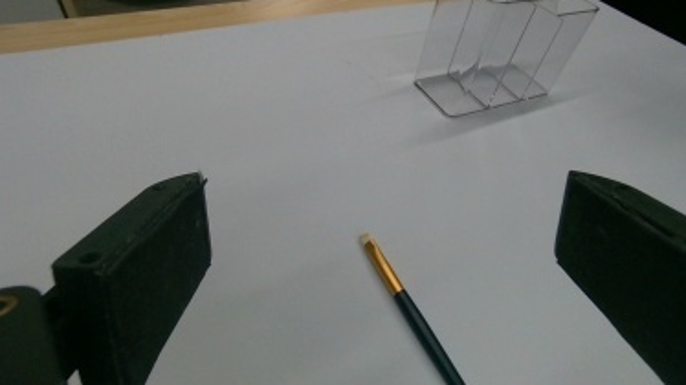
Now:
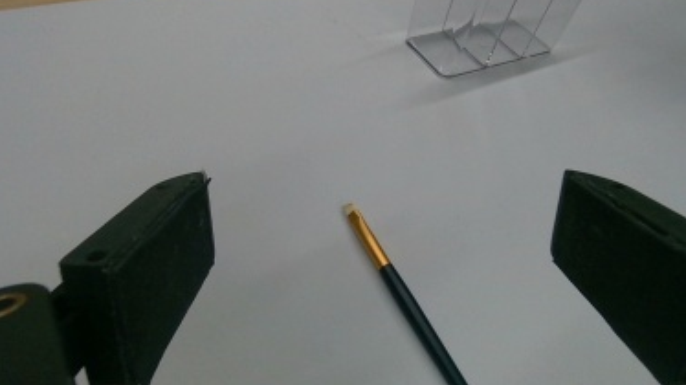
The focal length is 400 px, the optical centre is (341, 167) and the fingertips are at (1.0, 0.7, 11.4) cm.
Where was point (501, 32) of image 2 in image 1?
[503, 75]
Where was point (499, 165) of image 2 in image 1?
[502, 199]
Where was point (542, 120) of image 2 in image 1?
[541, 157]
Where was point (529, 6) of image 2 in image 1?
[528, 52]
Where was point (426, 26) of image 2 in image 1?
[433, 69]
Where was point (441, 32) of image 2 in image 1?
[446, 74]
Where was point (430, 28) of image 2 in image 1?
[436, 70]
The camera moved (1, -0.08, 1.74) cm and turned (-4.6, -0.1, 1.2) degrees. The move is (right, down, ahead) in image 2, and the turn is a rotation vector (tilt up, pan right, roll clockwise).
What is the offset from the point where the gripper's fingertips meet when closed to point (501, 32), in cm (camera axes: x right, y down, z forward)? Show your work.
In image 1: (503, 75)
Lens distortion: small
Corrected for the turn = (503, 75) rotated by (4.6, 0.1, -1.2) degrees = (505, 37)
Shift in y = 37 - 32 = 5 px, too small to triangulate
Depth by eye ~ 29.8 cm
Right of the camera ~ 12.0 cm
Down from the camera ~ -10.2 cm
Offset = (right, down, depth) - fingertips = (12.0, -10.2, 29.8) - (1.0, 0.7, 11.4) = (11.0, -10.9, 18.4) cm
Between the fingers? no
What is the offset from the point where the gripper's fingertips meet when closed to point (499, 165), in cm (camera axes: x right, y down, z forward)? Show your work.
In image 1: (502, 199)
Lens distortion: small
Corrected for the turn = (502, 199) rotated by (4.6, 0.1, -1.2) degrees = (503, 163)
Shift in x = 503 - 499 = 4 px, too small to triangulate
Depth by eye ~ 25.6 cm
Right of the camera = (x - centre x) * depth / focal length = (499 - 341) * 25.6 / 400 = 10.1 cm
Down from the camera = (y - centre y) * depth / focal length = (165 - 167) * 25.6 / 400 = -0.1 cm
Offset = (right, down, depth) - fingertips = (10.1, -0.1, 25.6) - (1.0, 0.7, 11.4) = (9.1, -0.8, 14.2) cm
Between the fingers? no
